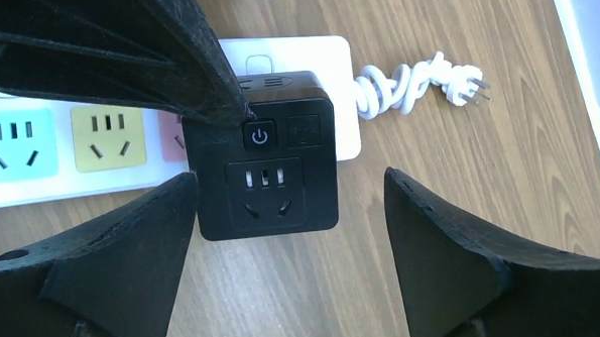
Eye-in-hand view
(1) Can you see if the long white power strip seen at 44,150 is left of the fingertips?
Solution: Yes
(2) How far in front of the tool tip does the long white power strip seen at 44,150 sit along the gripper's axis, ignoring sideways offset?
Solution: 36 mm
